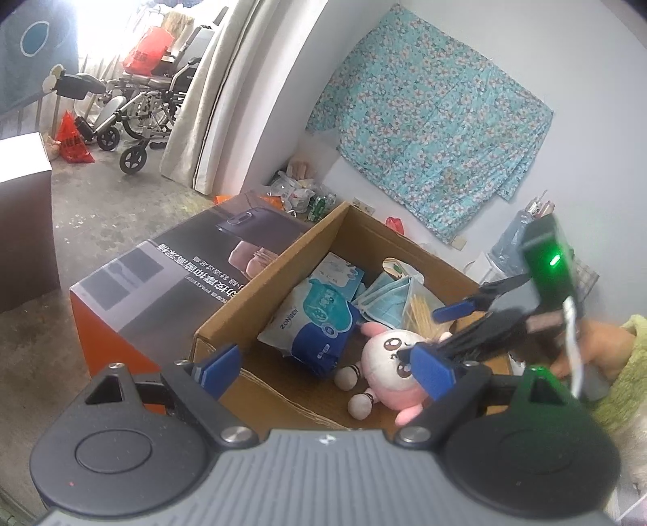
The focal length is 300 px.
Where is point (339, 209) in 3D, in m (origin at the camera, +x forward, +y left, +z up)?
(0.431, -0.016, 0.095)

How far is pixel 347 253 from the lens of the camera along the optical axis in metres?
0.51

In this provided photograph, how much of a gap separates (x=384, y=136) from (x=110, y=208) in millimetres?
1530

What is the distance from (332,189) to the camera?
1.91 metres

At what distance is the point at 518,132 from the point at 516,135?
0.087ft

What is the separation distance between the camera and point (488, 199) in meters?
1.66

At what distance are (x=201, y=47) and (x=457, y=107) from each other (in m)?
1.64

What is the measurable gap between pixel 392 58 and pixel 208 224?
1.62 meters

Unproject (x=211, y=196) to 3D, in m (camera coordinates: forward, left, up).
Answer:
(1.459, 0.605, 0.409)

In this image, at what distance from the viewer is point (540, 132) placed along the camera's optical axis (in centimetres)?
137.4

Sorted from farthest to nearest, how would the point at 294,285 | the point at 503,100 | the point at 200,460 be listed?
the point at 503,100
the point at 294,285
the point at 200,460

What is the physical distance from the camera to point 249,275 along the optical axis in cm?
48.6

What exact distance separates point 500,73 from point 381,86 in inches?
30.08

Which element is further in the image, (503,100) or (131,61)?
(503,100)

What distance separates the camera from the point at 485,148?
1.54m

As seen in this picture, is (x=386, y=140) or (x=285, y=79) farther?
(x=386, y=140)

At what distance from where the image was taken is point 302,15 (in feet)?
3.32

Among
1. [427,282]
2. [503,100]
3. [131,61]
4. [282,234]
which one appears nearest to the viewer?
[427,282]

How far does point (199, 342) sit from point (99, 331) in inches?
10.03

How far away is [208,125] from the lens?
1.24 meters

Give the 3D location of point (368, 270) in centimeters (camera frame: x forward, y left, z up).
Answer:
(51.4, -6.9, 0.9)

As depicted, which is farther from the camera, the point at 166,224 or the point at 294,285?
the point at 166,224

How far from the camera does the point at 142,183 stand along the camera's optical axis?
1.27 m
